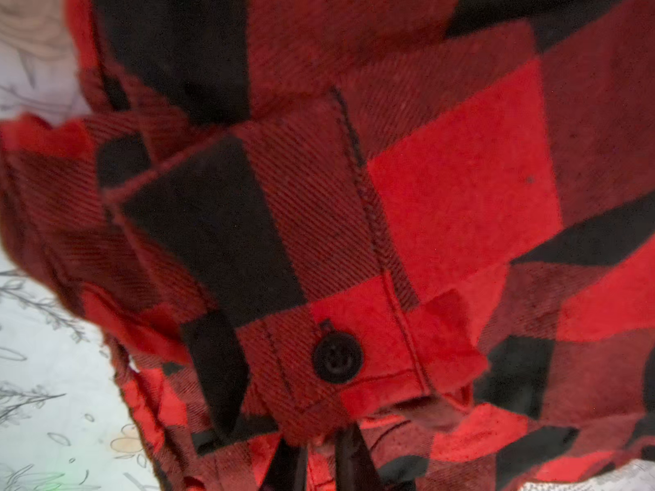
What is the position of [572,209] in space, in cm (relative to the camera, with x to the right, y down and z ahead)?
(6.2, -0.8, 7.0)

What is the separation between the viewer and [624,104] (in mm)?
63

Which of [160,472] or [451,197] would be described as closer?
[451,197]

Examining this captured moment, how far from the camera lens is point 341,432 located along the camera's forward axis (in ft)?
0.245

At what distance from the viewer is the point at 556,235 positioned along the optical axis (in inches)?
2.98

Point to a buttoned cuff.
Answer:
(337, 358)

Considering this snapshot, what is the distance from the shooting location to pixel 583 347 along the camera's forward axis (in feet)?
0.301

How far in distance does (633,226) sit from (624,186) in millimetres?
12

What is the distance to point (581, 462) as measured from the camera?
0.150m

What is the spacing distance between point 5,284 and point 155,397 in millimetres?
55

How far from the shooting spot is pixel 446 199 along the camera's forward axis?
6.3 centimetres

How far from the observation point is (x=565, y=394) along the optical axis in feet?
0.321

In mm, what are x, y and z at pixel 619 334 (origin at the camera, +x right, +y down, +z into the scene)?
(97, 27, 91)

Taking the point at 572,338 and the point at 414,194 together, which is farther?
the point at 572,338

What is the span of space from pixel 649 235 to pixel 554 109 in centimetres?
4.7

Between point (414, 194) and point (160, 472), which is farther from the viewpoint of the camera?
point (160, 472)

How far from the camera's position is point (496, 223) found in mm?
67

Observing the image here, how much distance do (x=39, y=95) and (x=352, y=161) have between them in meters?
0.069
